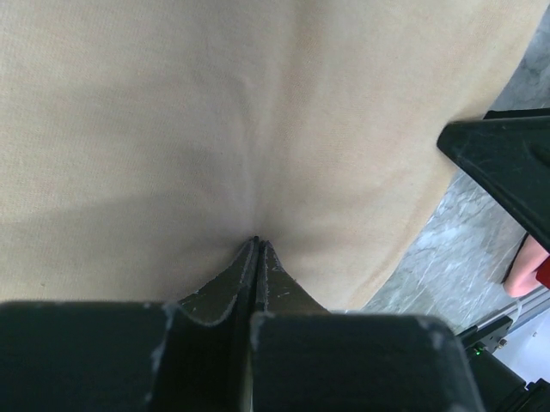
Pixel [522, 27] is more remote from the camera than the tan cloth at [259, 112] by 4 cm.
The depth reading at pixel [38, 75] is 9 cm.
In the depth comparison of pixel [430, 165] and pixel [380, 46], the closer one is pixel [380, 46].
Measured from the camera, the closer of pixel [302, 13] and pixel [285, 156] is pixel [302, 13].
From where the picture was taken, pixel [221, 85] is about 11 cm away.
